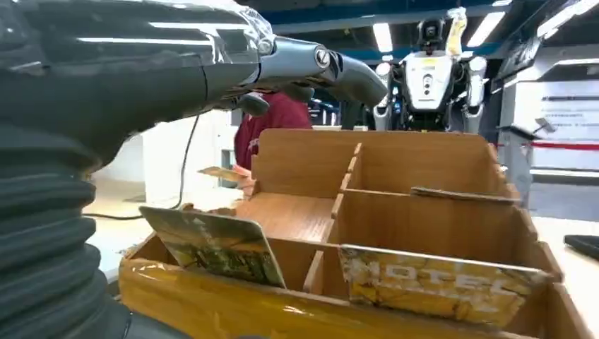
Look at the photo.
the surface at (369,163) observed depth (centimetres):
26
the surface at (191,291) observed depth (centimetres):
14
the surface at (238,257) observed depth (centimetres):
13
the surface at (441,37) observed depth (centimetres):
187
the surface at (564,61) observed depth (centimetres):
486
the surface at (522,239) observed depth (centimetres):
15
